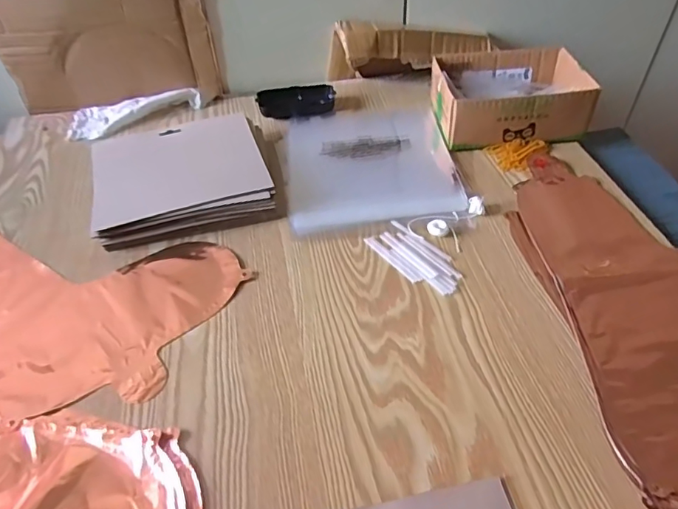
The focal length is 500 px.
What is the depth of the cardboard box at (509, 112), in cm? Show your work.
Edges: (431, 103), (601, 90)
Actual size ≈ 22.6 cm
Size in the image = √((601 − 431)² + (103 − 90)²) = 170 px
Distance from the camera = focal length × actual size ÷ size in the image = 500 × 22.6 ÷ 170 = 66.5 cm
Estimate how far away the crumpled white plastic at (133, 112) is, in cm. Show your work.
Edges: (67, 128), (202, 101)
Actual size ≈ 20.0 cm
Size in the image = √((202 − 67)² + (128 − 101)²) = 138 px
Distance from the camera = focal length × actual size ÷ size in the image = 500 × 20.0 ÷ 138 = 72.5 cm
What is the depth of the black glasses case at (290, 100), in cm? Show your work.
Edges: (256, 102), (336, 93)
Actual size ≈ 11.6 cm
Size in the image = √((336 − 256)² + (102 − 93)²) = 81 px
Distance from the camera = focal length × actual size ÷ size in the image = 500 × 11.6 ÷ 81 = 71.6 cm
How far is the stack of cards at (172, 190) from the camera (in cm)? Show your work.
Edges: (90, 221), (276, 182)
Actual size ≈ 22.5 cm
Size in the image = √((276 − 90)² + (221 − 182)²) = 190 px
Distance from the camera = focal length × actual size ÷ size in the image = 500 × 22.5 ÷ 190 = 59.2 cm
